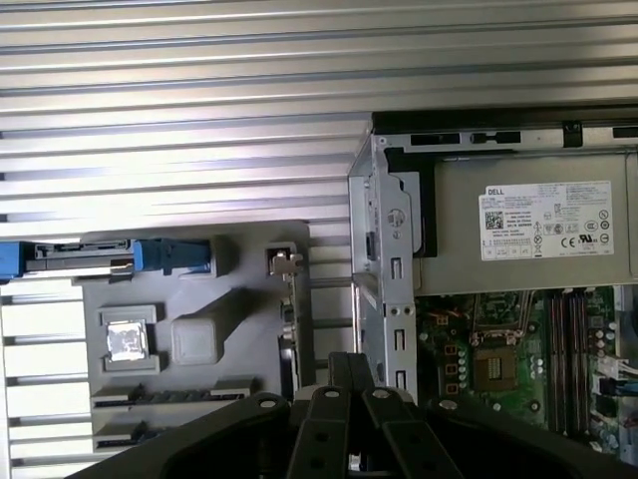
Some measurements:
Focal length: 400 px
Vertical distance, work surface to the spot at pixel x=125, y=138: 0 millimeters
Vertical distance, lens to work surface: 378 millimeters
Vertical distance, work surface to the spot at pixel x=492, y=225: 153 millimeters
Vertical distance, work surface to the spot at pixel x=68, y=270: 152 millimeters
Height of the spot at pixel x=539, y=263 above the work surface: 153 millimeters
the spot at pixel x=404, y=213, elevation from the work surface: 169 millimeters
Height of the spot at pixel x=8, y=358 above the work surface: 0 millimeters
